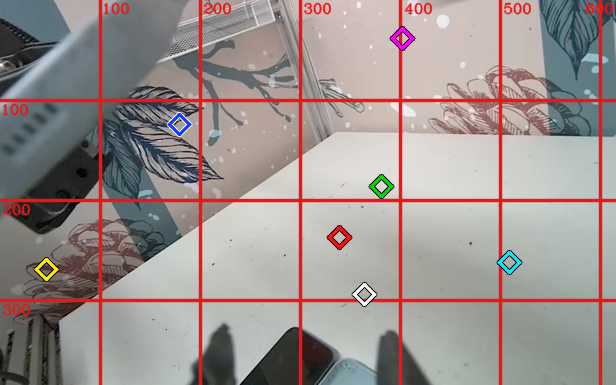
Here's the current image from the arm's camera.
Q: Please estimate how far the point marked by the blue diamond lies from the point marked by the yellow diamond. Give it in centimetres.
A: About 35.2 cm.
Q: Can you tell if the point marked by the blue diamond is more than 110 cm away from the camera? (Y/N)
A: N.
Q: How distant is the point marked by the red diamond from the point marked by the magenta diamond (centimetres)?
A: About 41.2 cm.
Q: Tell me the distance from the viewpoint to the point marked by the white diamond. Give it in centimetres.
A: About 40.3 cm.
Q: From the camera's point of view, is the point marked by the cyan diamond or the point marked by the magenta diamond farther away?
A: The point marked by the magenta diamond.
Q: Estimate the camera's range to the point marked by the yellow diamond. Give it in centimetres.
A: About 64.6 cm.
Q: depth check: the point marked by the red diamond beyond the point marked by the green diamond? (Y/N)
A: N.
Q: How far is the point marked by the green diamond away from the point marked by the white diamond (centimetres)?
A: About 23.6 cm.
